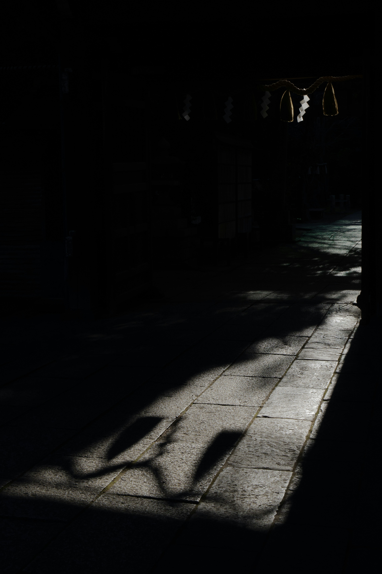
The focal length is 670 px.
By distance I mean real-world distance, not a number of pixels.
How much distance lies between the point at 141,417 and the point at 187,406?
386 millimetres

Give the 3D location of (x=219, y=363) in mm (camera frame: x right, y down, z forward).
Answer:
(263, 700, 6141)

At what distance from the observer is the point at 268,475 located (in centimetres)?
366

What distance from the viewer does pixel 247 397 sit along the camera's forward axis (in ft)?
16.7

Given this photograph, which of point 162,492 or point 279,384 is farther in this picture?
point 279,384

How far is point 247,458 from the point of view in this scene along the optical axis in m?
3.89

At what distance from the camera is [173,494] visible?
345 centimetres

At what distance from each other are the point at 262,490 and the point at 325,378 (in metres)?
2.27

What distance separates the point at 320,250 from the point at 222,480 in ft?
44.7

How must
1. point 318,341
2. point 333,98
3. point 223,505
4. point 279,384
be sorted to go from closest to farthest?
point 223,505 → point 279,384 → point 318,341 → point 333,98

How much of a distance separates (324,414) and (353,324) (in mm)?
3283

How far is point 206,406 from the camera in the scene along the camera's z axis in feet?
16.0

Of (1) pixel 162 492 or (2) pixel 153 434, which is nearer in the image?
(1) pixel 162 492

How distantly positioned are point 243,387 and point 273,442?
4.05 ft

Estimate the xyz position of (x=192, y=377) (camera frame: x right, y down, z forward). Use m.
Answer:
(0.01, 0.77, 5.68)

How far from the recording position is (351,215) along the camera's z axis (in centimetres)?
3272

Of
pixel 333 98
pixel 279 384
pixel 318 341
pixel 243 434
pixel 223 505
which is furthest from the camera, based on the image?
pixel 333 98

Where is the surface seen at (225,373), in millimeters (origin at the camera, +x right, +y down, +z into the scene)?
(299, 747, 5801)

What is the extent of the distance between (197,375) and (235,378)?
13.2 inches

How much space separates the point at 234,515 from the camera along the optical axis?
127 inches

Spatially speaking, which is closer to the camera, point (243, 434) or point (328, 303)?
point (243, 434)

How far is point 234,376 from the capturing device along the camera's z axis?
570cm

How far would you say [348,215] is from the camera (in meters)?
32.1
